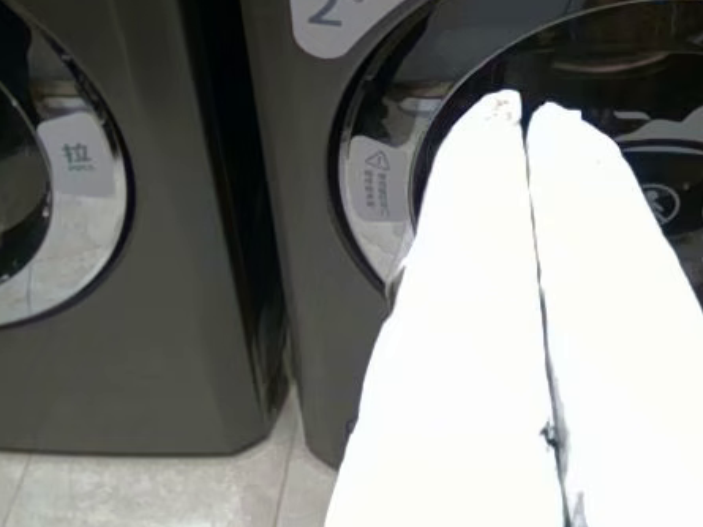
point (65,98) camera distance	86.7 cm
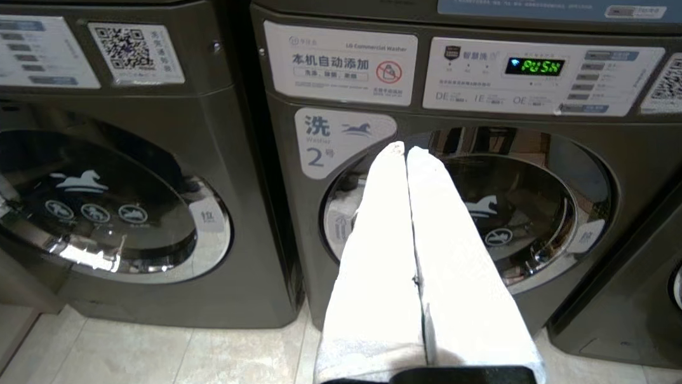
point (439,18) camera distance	46.6 cm
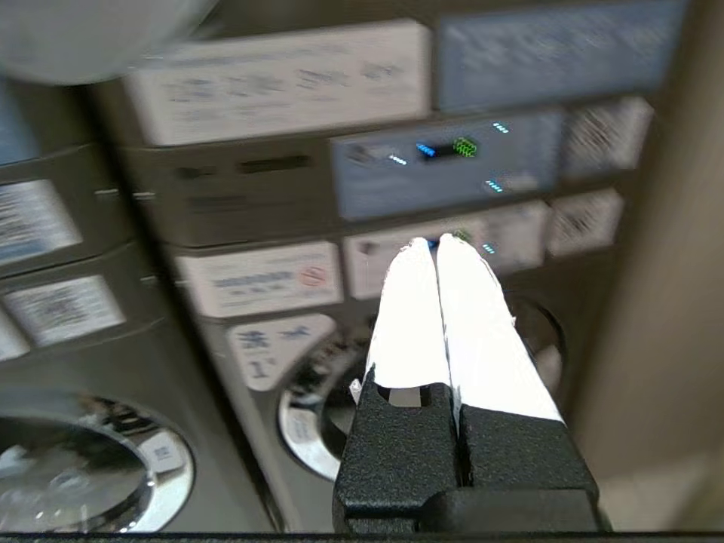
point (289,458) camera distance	93.9 cm
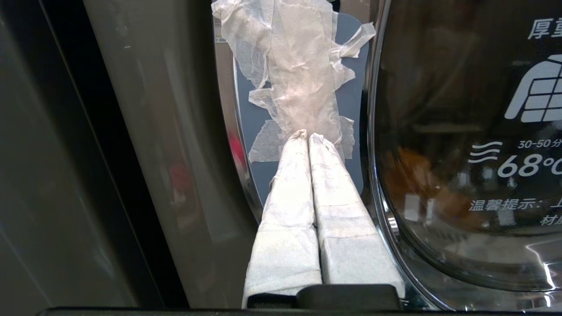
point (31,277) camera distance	20.8 cm
